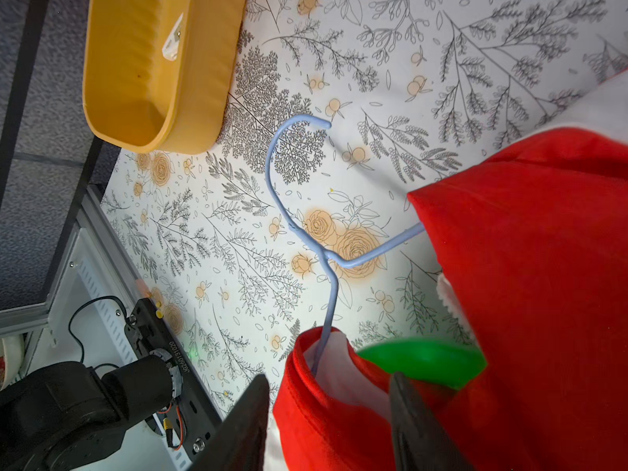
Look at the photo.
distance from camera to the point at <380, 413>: 100 millimeters
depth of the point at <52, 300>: 533 millimeters
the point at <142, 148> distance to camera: 258 millimeters
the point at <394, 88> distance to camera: 206 millimeters
